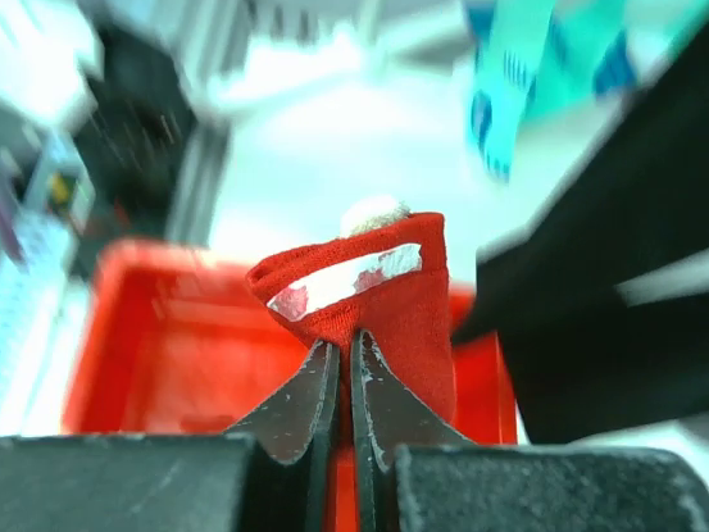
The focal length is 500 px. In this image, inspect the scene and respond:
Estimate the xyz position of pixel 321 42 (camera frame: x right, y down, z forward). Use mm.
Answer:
(-38, -252, 569)

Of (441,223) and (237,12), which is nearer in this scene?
(441,223)

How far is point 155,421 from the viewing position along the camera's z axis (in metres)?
0.37

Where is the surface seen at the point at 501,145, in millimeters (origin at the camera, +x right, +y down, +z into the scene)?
(137, -112, 465)

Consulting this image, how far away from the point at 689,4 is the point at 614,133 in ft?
1.16

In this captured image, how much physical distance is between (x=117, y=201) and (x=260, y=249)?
126 millimetres

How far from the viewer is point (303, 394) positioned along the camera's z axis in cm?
9.6

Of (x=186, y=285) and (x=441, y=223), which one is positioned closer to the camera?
(x=441, y=223)

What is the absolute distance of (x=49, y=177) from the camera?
439mm

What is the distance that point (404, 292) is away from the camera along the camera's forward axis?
15.0 cm

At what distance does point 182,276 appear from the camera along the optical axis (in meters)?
0.36

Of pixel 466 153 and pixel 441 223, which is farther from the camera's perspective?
pixel 466 153

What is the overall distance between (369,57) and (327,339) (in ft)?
1.49

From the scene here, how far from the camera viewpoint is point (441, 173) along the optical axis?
19.88 inches

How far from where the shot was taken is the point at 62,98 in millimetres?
309

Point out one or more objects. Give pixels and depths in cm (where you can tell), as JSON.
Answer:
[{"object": "dark red sock", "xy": [380, 303], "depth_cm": 14.1}, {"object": "red tray", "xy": [142, 335], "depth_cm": 38.6}, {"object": "blurred teal patterned sock", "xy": [553, 66], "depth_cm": 49.6}, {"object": "black sock", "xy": [630, 360]}]

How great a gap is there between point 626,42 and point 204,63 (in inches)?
15.76

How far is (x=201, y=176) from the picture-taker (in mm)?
464
